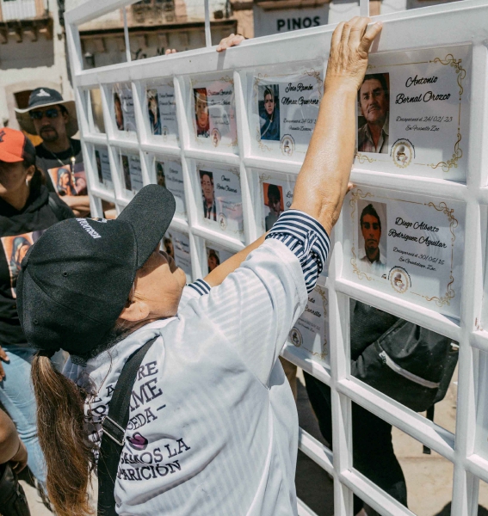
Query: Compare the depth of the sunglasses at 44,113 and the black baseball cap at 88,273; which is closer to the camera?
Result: the black baseball cap
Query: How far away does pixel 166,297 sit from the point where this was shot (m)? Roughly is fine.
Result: ~1.43 m
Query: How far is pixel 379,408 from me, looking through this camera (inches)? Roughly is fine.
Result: ~59 in
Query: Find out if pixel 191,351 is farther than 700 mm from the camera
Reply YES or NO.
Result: YES
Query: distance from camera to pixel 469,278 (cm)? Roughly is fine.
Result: ~127 cm
